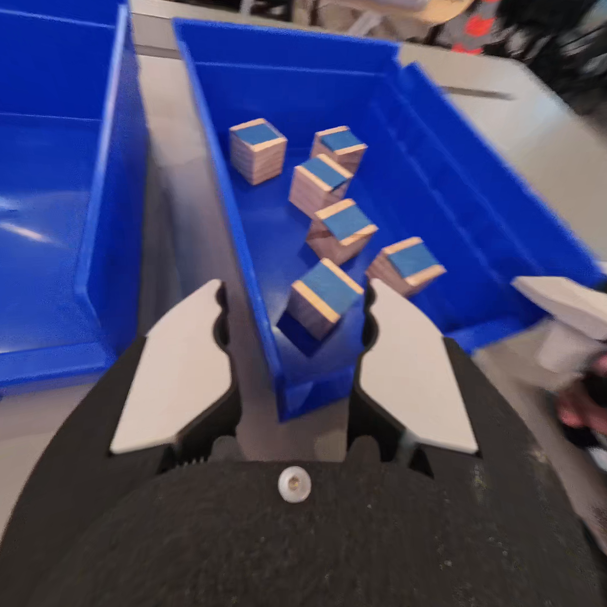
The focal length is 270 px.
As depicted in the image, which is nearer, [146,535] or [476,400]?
[146,535]

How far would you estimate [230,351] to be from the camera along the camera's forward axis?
19.9 cm

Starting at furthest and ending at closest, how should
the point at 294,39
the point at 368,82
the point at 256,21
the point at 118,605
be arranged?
the point at 256,21, the point at 368,82, the point at 294,39, the point at 118,605

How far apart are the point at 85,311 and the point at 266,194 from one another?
214 mm

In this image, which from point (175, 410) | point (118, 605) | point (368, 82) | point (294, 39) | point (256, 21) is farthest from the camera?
point (256, 21)

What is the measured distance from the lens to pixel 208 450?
6.9 centimetres

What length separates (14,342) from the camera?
169 millimetres

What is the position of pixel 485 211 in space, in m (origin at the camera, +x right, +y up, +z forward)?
(0.144, 0.074, 0.214)

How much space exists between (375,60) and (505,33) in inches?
145.37

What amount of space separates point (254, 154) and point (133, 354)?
8.77 inches

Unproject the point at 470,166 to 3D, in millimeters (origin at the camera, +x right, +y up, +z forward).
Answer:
(137, 113, 221)

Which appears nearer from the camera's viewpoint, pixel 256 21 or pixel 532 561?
pixel 532 561

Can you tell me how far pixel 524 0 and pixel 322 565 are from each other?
3328mm

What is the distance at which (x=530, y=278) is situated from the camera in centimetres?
18.2

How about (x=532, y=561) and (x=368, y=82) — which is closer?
(x=532, y=561)

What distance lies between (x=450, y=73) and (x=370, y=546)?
73.8 centimetres

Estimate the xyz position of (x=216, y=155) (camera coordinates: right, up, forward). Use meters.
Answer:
(-0.047, 0.080, 0.140)

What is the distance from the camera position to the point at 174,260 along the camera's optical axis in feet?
0.727

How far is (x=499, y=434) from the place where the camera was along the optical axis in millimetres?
63

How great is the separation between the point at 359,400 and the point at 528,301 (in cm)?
19.6

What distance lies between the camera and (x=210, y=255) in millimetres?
231

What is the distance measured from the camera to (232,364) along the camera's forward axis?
79 millimetres

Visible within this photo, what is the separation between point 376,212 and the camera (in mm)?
300
